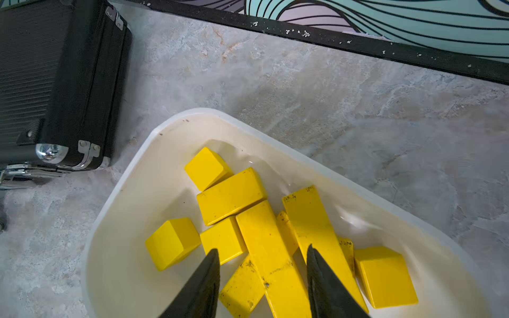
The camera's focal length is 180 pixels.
1. Splitting the photo down the middle, which half would be safe to throw away if the yellow block located at [382, 270] is needed, left or right? Answer in JSON.
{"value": "left"}
2. Which way should the camera pan to push the yellow block located at [382, 270] out of the frame as quickly as possible: right or left? Answer in JSON.
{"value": "left"}
